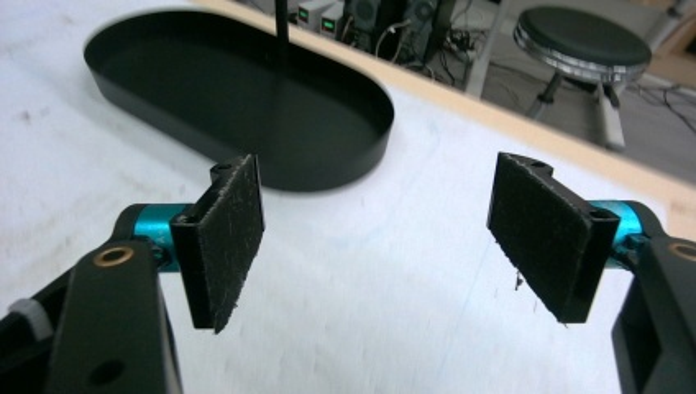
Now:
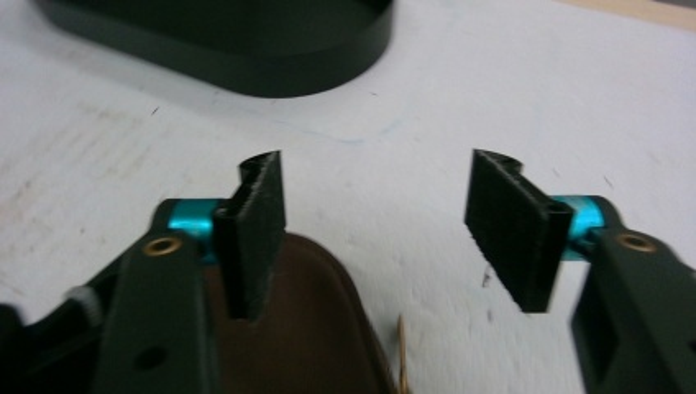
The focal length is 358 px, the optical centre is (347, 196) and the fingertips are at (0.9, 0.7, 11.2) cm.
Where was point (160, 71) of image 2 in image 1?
[190, 154]
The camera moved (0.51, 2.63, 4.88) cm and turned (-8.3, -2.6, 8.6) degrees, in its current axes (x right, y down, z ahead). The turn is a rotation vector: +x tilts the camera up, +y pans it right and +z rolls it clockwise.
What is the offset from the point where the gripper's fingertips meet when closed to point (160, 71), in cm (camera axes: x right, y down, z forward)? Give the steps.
In image 1: (190, 154)
Lens distortion: small
Without the rotation = (190, 154) rotated by (8.3, 2.6, -8.6) degrees = (197, 125)
Disparity in y = 125 - 71 = 54 px
Pixels from centre = 125 - 196 = -71 px
Depth = (focal length * move down - pixels from centre * move ahead) / disparity = (358 * 2.63 - (-71) * 4.88) / 54 = (941.54 - (-346.48)) / 54 = 1288.02 / 54 = 23.9 cm
Right of the camera = (x - centre x) * depth / focal length = (160 - 347) * 23.9 / 358 = -12.5 cm
Down from the camera = (y - centre y) * depth / focal length = (71 - 196) * 23.9 / 358 = -8.3 cm
From the fingertips = (right, down, depth) - fingertips = (-12.5, -8.3, 23.9) - (0.9, 0.7, 11.2) = (-13.4, -9.0, 12.7) cm
Between the fingers? no
